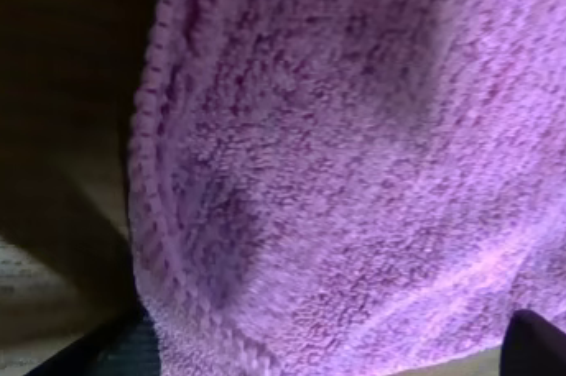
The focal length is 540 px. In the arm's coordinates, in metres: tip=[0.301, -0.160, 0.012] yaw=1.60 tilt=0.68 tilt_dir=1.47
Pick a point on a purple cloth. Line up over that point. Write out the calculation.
Purple cloth: at (476, 33)
Spot straight below the gripper: (255, 269)
Error right in the image ≈ 0.060 m
Error up in the image ≈ 0.038 m
Image right, in the arm's axes = (cos(yaw), sin(yaw)) = (cos(1.60), sin(1.60)) = (-0.029, 1.000)
Image up, in the arm's axes = (-sin(yaw), cos(yaw)) = (-1.000, -0.029)
Move = error right × image right + error up × image up = 0.060 × (-0.029, 1.000) + 0.038 × (-1.000, -0.029) = (-0.040, 0.059) m
New position = tip + move = (0.301, -0.160) + (-0.040, 0.059) = (0.261, -0.101) m
Distance to move = √((-0.040)² + 0.059²) = 0.071 m
Already lined up (within 0.02 m)? 0.071 ≥ 0.02, so no
